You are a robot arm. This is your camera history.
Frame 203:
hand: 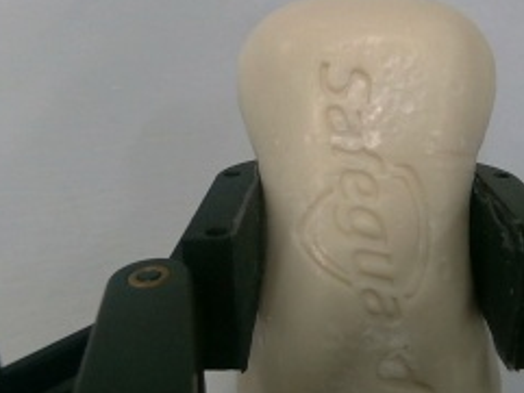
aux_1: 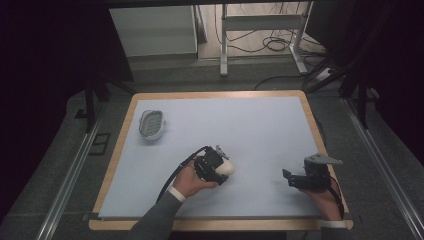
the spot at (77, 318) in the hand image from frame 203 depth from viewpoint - 14.3 cm.
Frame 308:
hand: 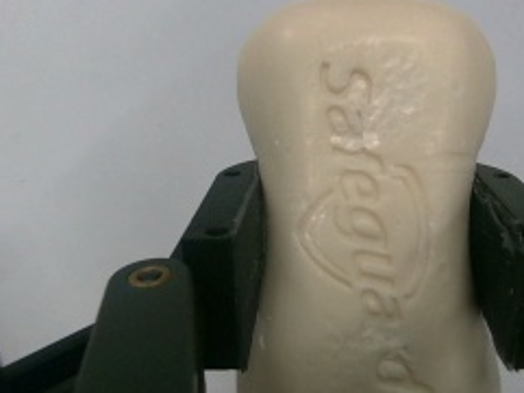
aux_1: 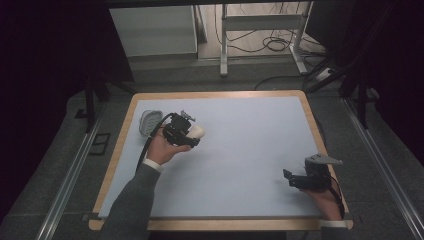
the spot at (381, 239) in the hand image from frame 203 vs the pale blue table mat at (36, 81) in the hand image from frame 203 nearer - The spot at (381, 239) in the hand image from frame 203.
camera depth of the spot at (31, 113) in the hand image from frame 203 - 15.3 cm.
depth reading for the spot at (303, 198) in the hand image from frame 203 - 7.7 cm.
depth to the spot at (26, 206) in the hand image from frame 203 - 14.9 cm.
